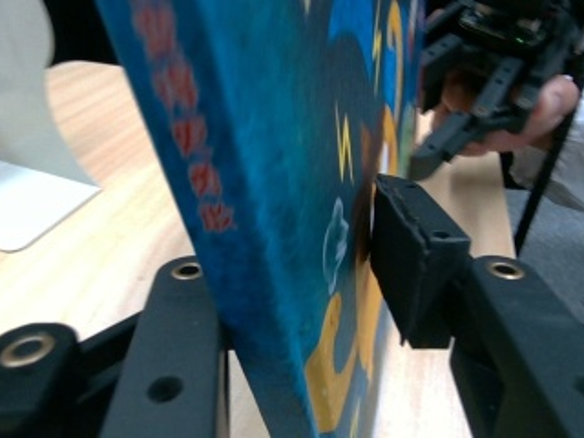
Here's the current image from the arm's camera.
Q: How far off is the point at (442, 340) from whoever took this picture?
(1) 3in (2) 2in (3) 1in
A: 1
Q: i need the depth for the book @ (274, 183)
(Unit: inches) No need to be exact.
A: 2in
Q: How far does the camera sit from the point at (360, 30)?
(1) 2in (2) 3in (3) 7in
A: 2
